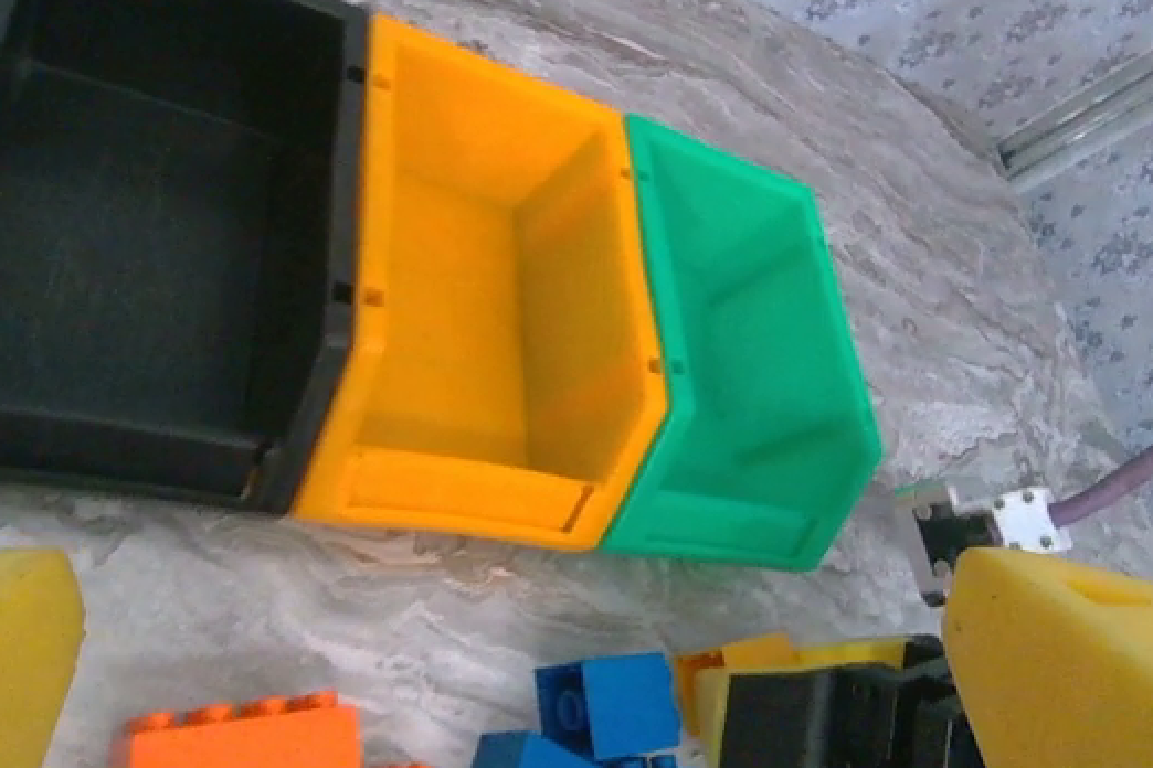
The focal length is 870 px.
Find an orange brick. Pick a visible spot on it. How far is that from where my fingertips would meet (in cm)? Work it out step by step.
Where the fingertips would meet: pixel (511, 598), depth: about 9.3 cm
Orange brick: pixel (274, 744), depth: about 24.2 cm
Forward = object depth - fingertip depth = 24.2 - 9.3 = 14.9 cm
Right of the fingertips: about -6.4 cm
Down from the fingertips: about 9.8 cm
Distance = sqrt(forward^2 + right^2 + down^2) = sqrt(14.9^2 + (-6.4)^2 + 9.8^2) = 18.9 cm
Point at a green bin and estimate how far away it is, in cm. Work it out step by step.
Location: (765, 453)
Edges: (738, 563), (761, 169)
Apparent span = sqrt((761 - 738)^2 + (563 - 169)^2) = 395 px
Physical span: about 18.4 cm
Depth = focal length * physical span / apparent span = 870 * 18.4 / 395 = 40.5 cm
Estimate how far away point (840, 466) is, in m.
0.38
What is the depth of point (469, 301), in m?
0.39
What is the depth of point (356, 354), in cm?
26.0
